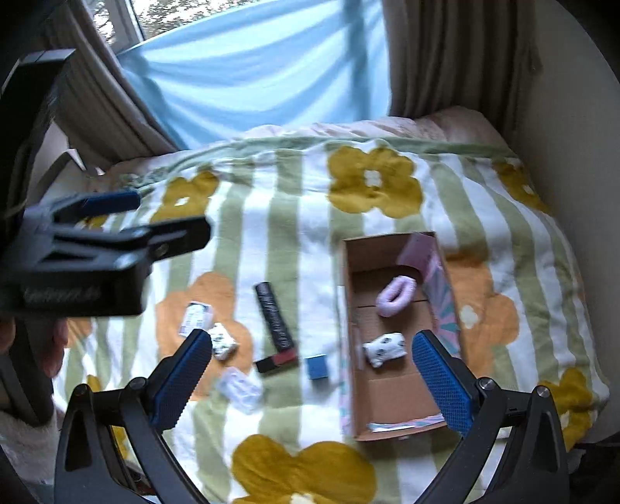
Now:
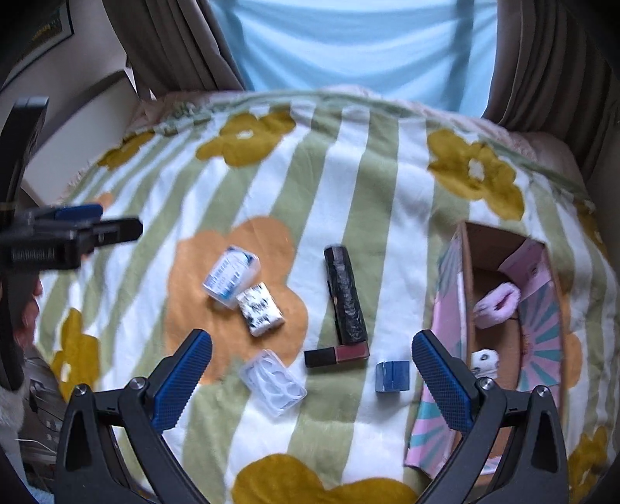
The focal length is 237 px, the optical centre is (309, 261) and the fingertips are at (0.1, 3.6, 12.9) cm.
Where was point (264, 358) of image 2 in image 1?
[231, 373]
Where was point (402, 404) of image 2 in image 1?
[332, 387]
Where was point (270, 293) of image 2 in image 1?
[224, 328]
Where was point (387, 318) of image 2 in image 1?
[307, 327]
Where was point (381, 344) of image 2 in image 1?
[306, 346]
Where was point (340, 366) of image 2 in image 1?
[281, 367]
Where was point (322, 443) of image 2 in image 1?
[281, 422]
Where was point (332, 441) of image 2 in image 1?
[287, 420]
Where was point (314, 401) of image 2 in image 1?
[270, 395]
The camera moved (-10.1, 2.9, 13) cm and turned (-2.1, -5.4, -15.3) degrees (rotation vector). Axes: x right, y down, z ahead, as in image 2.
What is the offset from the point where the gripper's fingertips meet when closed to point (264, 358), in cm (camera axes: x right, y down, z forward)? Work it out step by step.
In image 1: (231, 373)
Lens distortion: too large to triangulate
Estimated depth ≈ 29.2 cm
Right of the camera ≈ -6.0 cm
Down from the camera ≈ 12.9 cm
Offset = (right, down, depth) - fingertips = (-6.0, 12.9, 29.2) - (0.1, 3.6, 12.9) = (-6.1, 9.3, 16.3) cm
Would the fingertips close on that exact spot? no
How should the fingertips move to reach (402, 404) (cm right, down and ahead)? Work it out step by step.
In image 1: (332, 387)
Lens distortion: too large to triangulate
Estimated depth ≈ 24.7 cm
Right of the camera ≈ 11.9 cm
Down from the camera ≈ 18.4 cm
Offset = (right, down, depth) - fingertips = (11.9, 18.4, 24.7) - (0.1, 3.6, 12.9) = (11.8, 14.8, 11.8) cm
Would the fingertips close on that exact spot? no
